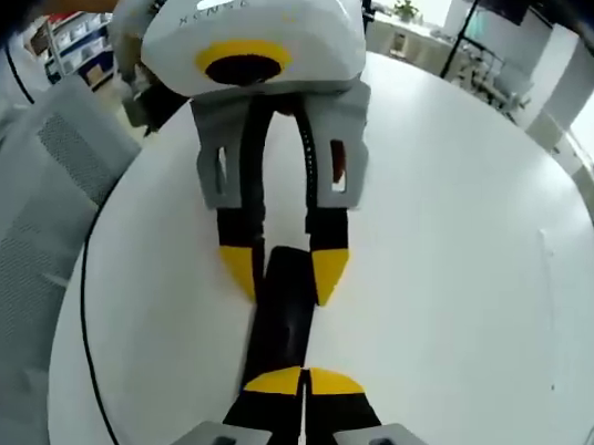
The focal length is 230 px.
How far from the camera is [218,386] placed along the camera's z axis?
0.416 ft

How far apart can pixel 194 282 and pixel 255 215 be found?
80 millimetres

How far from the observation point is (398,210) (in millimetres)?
207

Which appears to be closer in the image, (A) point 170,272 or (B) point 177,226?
(A) point 170,272

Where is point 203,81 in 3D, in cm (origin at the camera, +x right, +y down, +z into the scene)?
(-3.5, -5.5, 7.2)

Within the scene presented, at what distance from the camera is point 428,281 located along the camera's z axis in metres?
0.173

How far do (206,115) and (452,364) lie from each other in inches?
9.88

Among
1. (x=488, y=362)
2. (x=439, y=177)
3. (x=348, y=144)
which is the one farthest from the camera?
(x=439, y=177)

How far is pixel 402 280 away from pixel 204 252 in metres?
0.163

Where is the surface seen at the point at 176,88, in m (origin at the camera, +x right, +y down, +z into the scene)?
(-0.048, -0.056, 0.074)

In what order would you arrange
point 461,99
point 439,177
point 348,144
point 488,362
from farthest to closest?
point 461,99, point 439,177, point 488,362, point 348,144

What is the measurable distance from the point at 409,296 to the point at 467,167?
0.221m

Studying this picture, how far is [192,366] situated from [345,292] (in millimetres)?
128

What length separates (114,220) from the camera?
18.8cm

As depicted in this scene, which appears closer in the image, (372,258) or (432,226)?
(372,258)

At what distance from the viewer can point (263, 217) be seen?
147mm

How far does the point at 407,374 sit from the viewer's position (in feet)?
0.442

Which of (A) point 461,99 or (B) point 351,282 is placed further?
(A) point 461,99

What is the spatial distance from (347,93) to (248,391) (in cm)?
13.4

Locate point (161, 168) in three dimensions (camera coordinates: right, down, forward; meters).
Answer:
(-0.148, -0.063, 0.222)

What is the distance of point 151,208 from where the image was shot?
0.643ft

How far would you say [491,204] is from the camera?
0.229 metres

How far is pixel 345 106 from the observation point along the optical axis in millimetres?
101
